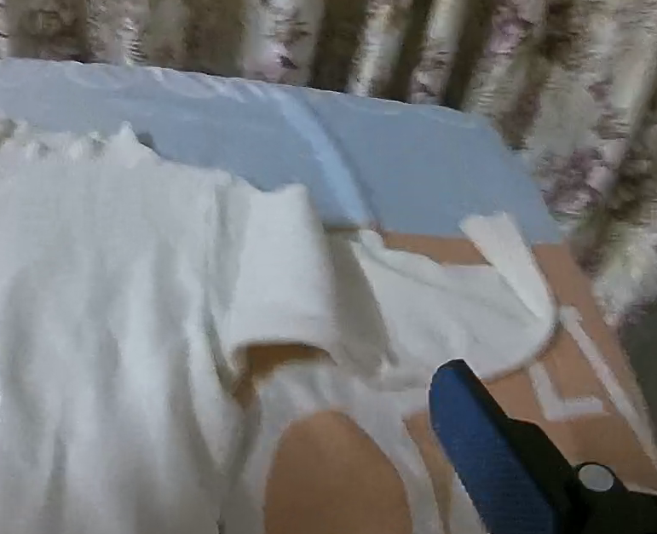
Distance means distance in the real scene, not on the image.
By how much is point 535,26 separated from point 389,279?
51.6 cm

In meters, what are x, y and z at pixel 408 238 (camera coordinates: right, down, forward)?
(0.067, -0.022, 0.433)

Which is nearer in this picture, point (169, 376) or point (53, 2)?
point (169, 376)

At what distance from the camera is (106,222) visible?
357mm

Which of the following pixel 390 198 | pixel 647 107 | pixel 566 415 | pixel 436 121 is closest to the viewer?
pixel 566 415

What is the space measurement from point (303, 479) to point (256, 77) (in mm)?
621

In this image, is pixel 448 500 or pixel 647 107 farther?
pixel 647 107

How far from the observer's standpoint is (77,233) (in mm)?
343

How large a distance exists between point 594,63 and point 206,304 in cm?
69.1

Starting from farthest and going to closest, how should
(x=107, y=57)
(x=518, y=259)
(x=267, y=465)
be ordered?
1. (x=107, y=57)
2. (x=518, y=259)
3. (x=267, y=465)

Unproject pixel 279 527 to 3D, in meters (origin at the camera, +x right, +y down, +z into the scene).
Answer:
(-0.019, 0.135, 0.248)

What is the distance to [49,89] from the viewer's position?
1.546 feet

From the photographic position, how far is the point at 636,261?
83.2cm

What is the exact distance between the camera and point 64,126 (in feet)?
1.424

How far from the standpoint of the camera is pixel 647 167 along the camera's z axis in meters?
0.737

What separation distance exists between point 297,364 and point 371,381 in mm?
48

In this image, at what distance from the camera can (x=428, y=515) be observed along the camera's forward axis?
27.1 centimetres

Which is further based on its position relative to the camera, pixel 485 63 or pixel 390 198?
pixel 485 63

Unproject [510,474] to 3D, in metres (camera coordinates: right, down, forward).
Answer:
(0.033, 0.036, 0.083)

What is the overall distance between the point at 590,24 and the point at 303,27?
1.467 ft

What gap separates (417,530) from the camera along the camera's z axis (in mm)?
263

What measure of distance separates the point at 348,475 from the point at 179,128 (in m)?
0.349

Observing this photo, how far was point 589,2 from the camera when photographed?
666mm
